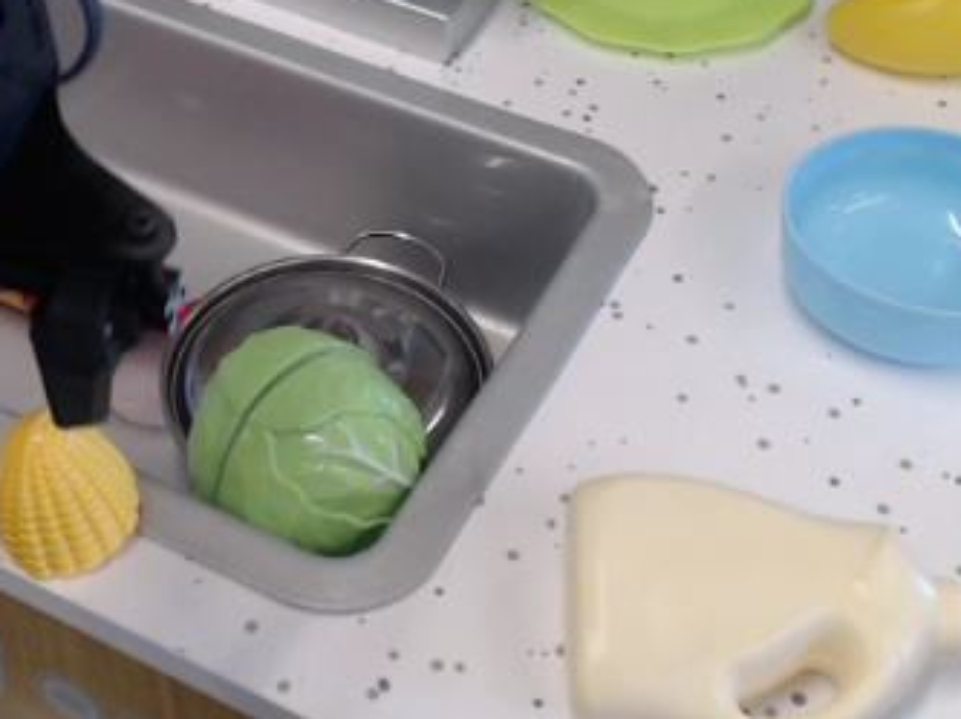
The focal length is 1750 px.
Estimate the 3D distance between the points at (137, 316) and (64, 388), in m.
0.03
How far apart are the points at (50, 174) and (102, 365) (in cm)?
4.0
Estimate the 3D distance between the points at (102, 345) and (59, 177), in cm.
3.5
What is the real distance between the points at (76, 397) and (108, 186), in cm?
5.2
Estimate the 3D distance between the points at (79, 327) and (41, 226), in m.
0.02
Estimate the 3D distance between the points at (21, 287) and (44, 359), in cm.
1.5
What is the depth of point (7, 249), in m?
0.35
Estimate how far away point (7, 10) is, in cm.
32.3
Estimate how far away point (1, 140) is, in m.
0.34
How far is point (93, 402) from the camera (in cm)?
36.5
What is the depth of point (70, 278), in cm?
34.1
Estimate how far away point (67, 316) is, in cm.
33.8
